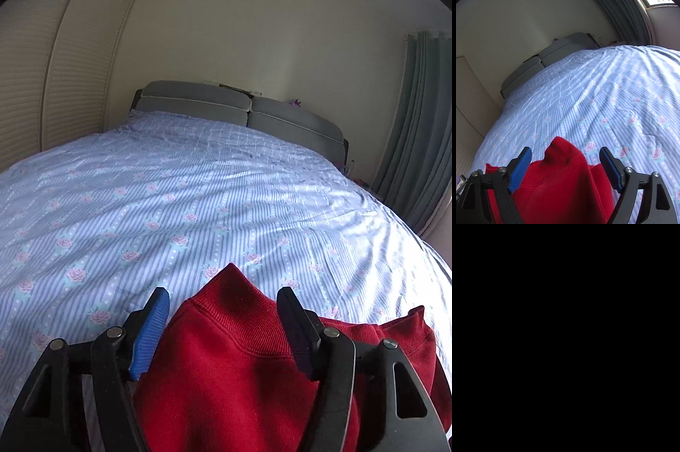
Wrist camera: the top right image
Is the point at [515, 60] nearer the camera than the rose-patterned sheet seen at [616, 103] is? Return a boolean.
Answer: false
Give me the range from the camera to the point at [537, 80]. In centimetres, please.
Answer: approximately 119.7 centimetres
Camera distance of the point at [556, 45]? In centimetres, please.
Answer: approximately 147.5 centimetres
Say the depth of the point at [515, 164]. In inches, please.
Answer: approximately 2.9 inches
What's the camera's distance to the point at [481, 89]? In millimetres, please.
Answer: approximately 1678 millimetres
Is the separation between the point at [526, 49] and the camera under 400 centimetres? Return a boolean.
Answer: true
